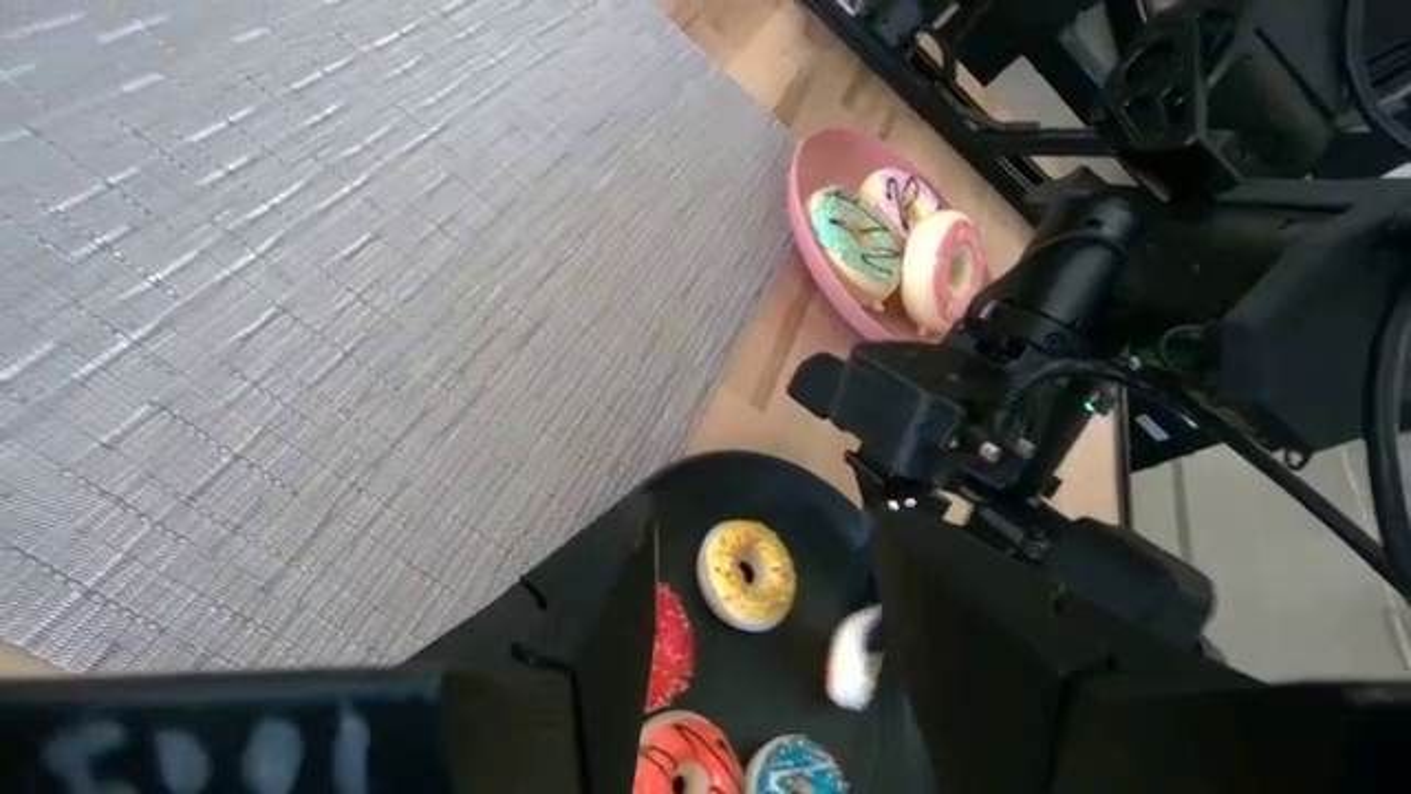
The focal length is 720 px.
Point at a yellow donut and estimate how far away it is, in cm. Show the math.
Location: (746, 576)
Edge pixels: (746, 521), (746, 629)
Apparent span = 629 - 521 = 108 px
Real span: about 5.2 cm
Depth = focal length * real span / apparent span = 720 * 5.2 / 108 = 34.7 cm
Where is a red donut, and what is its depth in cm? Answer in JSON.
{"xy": [702, 757], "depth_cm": 29.0}
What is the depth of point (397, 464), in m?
0.300
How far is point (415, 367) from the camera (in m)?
0.325
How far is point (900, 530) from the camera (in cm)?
9.8
